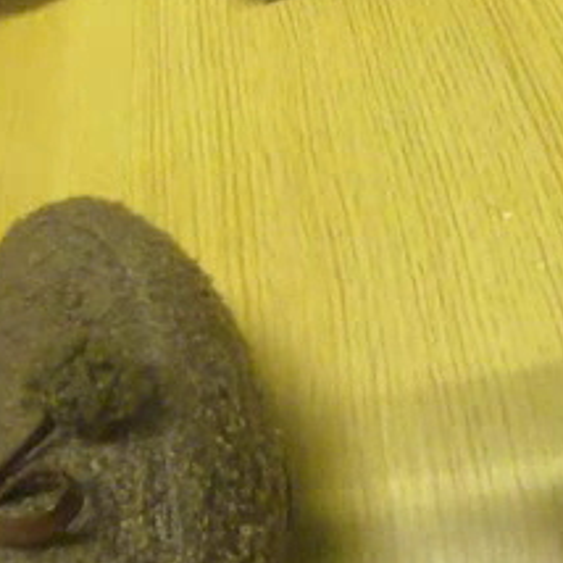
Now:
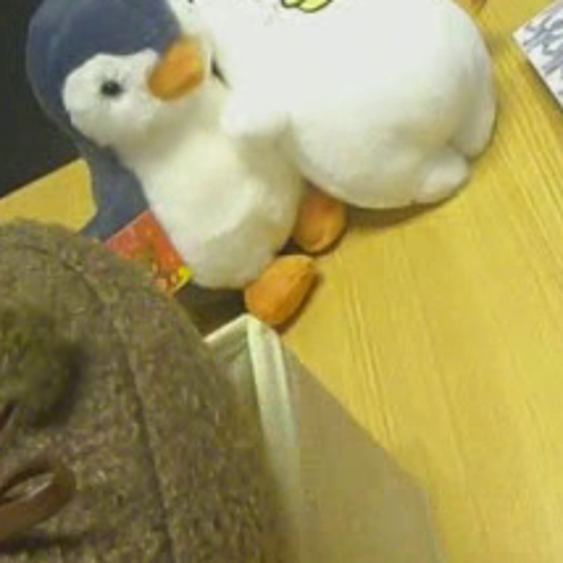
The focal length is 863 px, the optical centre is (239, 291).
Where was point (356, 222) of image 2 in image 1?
out of view
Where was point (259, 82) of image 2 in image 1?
out of view
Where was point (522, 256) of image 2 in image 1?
[129, 37]
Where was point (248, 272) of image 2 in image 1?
out of view
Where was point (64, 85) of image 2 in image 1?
out of view
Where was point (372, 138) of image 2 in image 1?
out of view
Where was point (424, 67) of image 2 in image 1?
out of view
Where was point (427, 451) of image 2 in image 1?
out of view
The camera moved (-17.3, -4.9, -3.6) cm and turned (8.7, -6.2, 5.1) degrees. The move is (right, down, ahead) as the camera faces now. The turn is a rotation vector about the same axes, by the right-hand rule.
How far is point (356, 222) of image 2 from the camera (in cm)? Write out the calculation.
Same point in image 1: out of view, so can't triangulate
Depth ≈ 52.1 cm
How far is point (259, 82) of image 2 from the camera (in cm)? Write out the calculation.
Same point in image 1: out of view, so can't triangulate
Depth ≈ 44.4 cm
